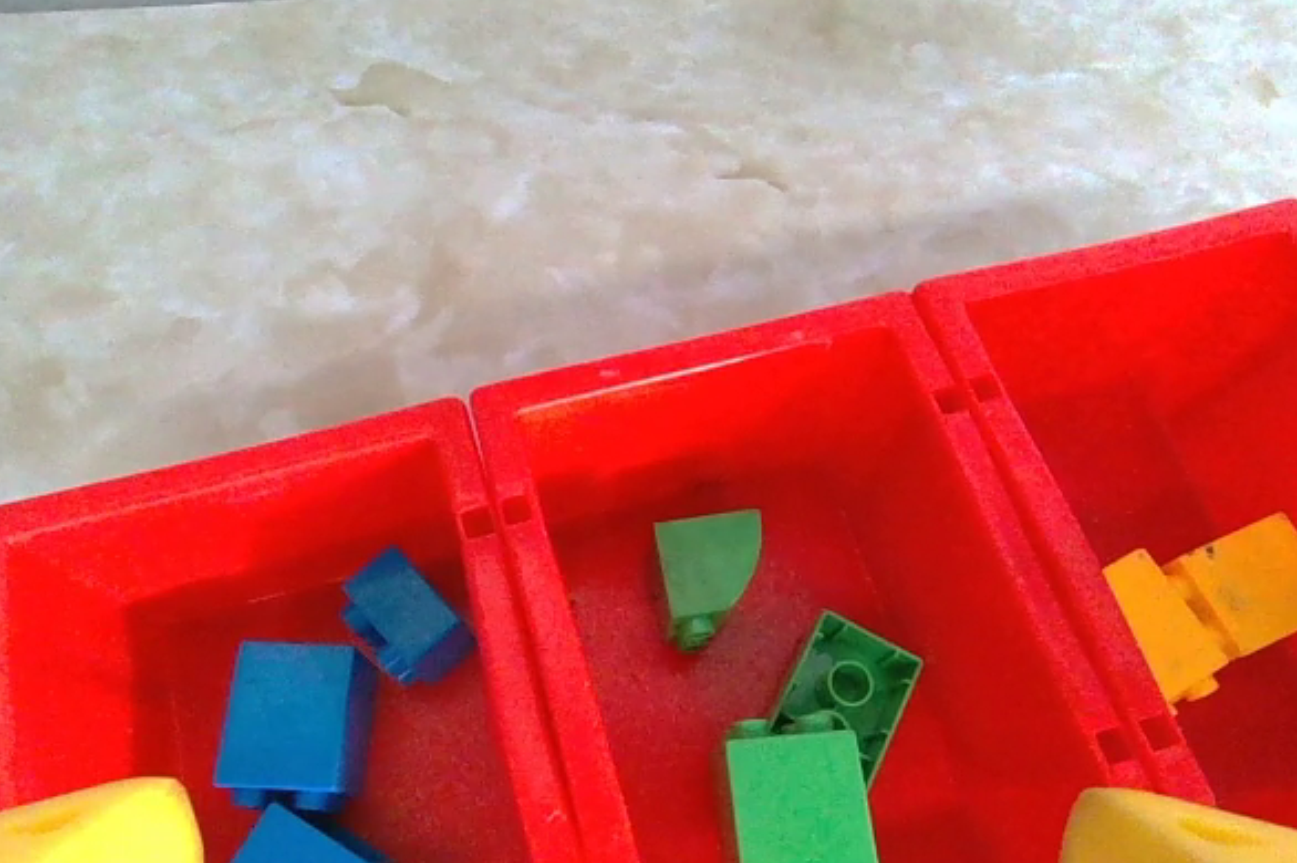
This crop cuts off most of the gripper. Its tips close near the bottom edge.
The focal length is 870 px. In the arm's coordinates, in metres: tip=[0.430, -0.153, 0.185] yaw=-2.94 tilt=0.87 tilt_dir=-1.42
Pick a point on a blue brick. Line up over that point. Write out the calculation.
Blue brick: pixel (299, 698)
Spot straight below the gripper: (599, 858)
Offset right in the picture ≈ -0.079 m
Offset up in the picture ≈ 0.040 m
Picture right, in the arm's axes = (cos(yaw), sin(yaw)) = (cos(-2.94), sin(-2.94)) = (-0.980, -0.200)
Picture up, in the arm's axes = (-sin(yaw), cos(yaw)) = (0.200, -0.980)
Move = offset right × picture right + offset up × picture up = -0.079 × (-0.980, -0.200) + 0.040 × (0.200, -0.980) = (0.085, -0.023) m
Goal = tip + move = (0.430, -0.153) + (0.085, -0.023) = (0.515, -0.176) m
Distance to move = √(0.085² + (-0.023)²) = 0.088 m
Lined up before the move (within 0.02 m)? 0.088 ≥ 0.02, so no
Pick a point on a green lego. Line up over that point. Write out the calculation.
Green lego: pixel (709, 554)
Spot straight below the gripper: (599, 858)
Offset right in the picture ≈ 0.031 m
Offset up in the picture ≈ 0.082 m
Picture right, in the arm's axes = (cos(yaw), sin(yaw)) = (cos(-2.94), sin(-2.94)) = (-0.980, -0.200)
Picture up, in the arm's axes = (-sin(yaw), cos(yaw)) = (0.200, -0.980)
Move = offset right × picture right + offset up × picture up = 0.031 × (-0.980, -0.200) + 0.082 × (0.200, -0.980) = (-0.014, -0.087) m
Goal = tip + move = (0.430, -0.153) + (-0.014, -0.087) = (0.416, -0.240) m
Distance to move = √((-0.014)² + (-0.087)²) = 0.088 m
Lined up before the move (within 0.02 m)? 0.088 ≥ 0.02, so no
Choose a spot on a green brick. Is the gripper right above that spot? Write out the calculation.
Green brick: pixel (851, 676)
Spot straight below the gripper: (599, 858)
Offset right in the picture ≈ 0.075 m
Offset up in the picture ≈ 0.053 m
Picture right, in the arm's axes = (cos(yaw), sin(yaw)) = (cos(-2.94), sin(-2.94)) = (-0.980, -0.200)
Picture up, in the arm's axes = (-sin(yaw), cos(yaw)) = (0.200, -0.980)
Move = offset right × picture right + offset up × picture up = 0.075 × (-0.980, -0.200) + 0.053 × (0.200, -0.980) = (-0.063, -0.067) m
Goal = tip + move = (0.430, -0.153) + (-0.063, -0.067) = (0.367, -0.220) m
Distance to move = √((-0.063)² + (-0.067)²) = 0.092 m
Lined up (within 0.02 m)? 0.092 ≥ 0.02, so no
